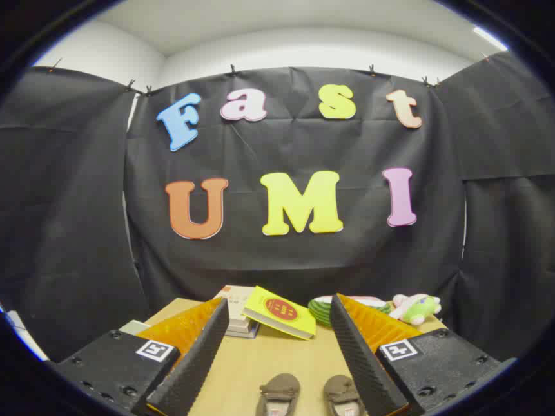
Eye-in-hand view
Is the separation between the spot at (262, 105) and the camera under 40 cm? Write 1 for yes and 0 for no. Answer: 0
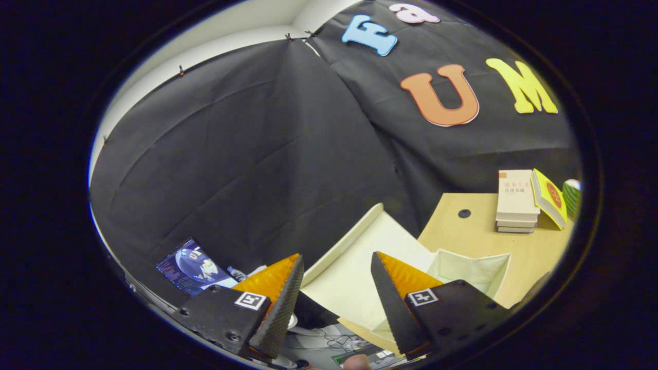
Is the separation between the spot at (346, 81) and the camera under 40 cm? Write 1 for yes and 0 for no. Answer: 0
